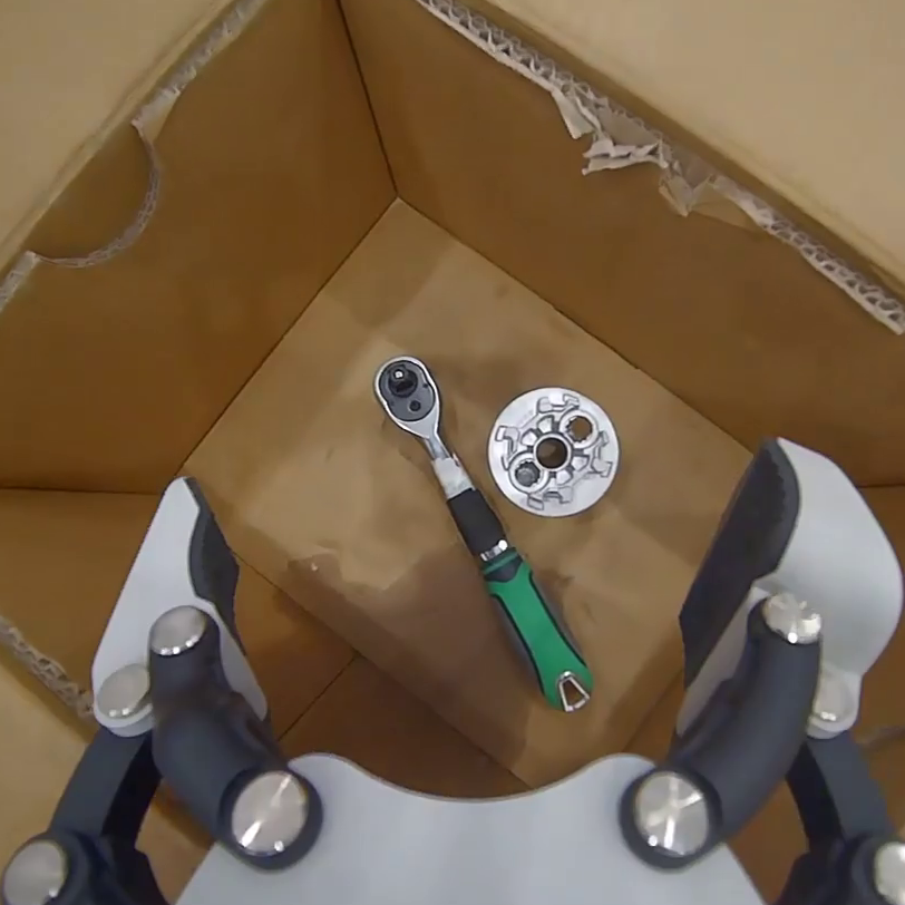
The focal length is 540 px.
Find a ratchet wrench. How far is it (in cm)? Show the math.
Location: (406, 387)
Endpoints: (390, 361), (580, 707)
Span in the image = sqrt((580 - 390)**2 + (707 - 361)**2) = 395 px
Actual span ~ 19.7 cm
Depth = focal length * actual span / span in the image = 540 * 19.7 / 395 = 26.9 cm
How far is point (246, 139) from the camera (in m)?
0.193
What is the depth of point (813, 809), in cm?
7.7
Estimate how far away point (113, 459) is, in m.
0.246
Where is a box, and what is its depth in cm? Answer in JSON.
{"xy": [852, 154], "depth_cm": 14.0}
